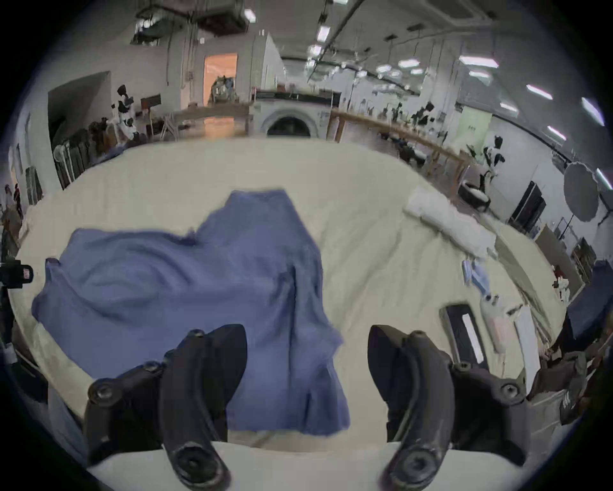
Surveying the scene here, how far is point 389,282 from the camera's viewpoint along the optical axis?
0.27 m

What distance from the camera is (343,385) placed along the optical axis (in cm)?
16.3

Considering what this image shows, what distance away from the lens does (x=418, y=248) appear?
33.9cm

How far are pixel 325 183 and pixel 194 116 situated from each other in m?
1.52

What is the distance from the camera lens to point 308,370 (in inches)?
6.48

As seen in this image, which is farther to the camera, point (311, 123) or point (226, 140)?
point (311, 123)

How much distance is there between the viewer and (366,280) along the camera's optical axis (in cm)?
26.8

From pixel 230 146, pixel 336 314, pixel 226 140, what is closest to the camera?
pixel 336 314

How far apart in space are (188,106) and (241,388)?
214.8 cm

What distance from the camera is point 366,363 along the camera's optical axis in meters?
0.18

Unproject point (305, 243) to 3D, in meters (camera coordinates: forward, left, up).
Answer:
(0.294, 0.002, 0.003)

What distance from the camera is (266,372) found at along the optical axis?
161 millimetres

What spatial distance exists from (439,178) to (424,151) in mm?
783

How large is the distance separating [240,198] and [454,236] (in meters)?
0.53

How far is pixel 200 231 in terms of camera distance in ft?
0.96

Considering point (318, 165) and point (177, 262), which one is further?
point (318, 165)

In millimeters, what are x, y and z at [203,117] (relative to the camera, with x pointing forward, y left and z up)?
(1143, 883, 1104)

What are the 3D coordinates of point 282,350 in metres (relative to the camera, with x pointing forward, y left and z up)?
(0.179, 0.026, -0.117)

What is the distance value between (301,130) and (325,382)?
153.5 cm

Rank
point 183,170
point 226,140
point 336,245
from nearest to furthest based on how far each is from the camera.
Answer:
point 336,245 < point 183,170 < point 226,140

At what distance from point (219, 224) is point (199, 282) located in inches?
4.97

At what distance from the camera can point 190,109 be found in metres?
1.01

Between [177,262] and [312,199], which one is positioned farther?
[312,199]
